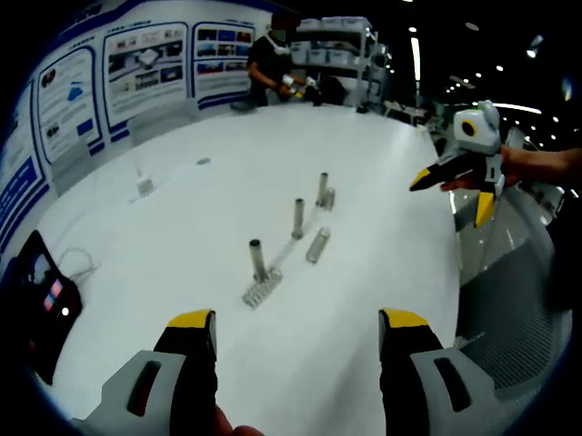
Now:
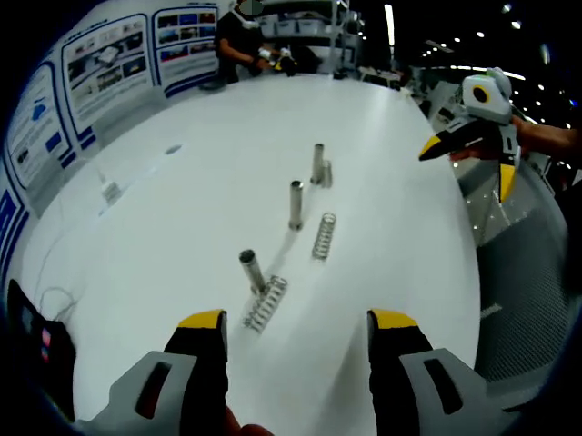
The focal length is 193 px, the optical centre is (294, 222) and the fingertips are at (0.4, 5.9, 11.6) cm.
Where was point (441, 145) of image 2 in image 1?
[431, 177]
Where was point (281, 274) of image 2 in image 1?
[279, 268]
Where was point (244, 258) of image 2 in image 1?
[252, 243]
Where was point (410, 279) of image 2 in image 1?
[388, 290]
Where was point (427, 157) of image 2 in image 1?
[418, 188]
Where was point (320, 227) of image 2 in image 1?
[316, 238]
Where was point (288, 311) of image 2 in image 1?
[279, 297]
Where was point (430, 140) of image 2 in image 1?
[421, 172]
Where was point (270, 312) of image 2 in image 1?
[265, 294]
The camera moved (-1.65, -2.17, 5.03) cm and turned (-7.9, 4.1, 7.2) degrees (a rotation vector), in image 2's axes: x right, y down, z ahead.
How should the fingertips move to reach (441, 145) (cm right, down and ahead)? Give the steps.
Match in image 1: (431, 177)
Lens distortion: too large to triangulate
Estimated depth ≈ 19.2 cm
Right of the camera ≈ 20.2 cm
Down from the camera ≈ -10.6 cm
From the fingertips = (right, down, depth) - fingertips = (20.2, -10.6, 19.2) - (0.4, 5.9, 11.6) = (19.8, -16.5, 7.6) cm
Would closing now pinch that exact spot? no
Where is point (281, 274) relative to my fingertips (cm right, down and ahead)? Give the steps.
Match in image 1: (279, 268)
Lens distortion: small
With the camera's turn undone = (279, 268) rotated by (7.9, -4.1, -7.2) degrees = (270, 243)
Disparity in y = 243 - 274 = -31 px
Pixels from centre = 243 - 222 = 21 px
Depth = (focal length × move down - pixels from centre × move ahead) / disparity = (193 × (-2.17) - 21 × 5.03) / (-31) = (-418.81 - 105.63) / (-31) = -524.44 / (-31) = 16.9 cm
Right of the camera ≈ -1.1 cm
Down from the camera ≈ 4.7 cm
From the fingertips = (right, down, depth) - fingertips = (-1.1, 4.7, 16.9) - (0.4, 5.9, 11.6) = (-1.5, -1.2, 5.3) cm
Would closing now pinch that exact spot? no
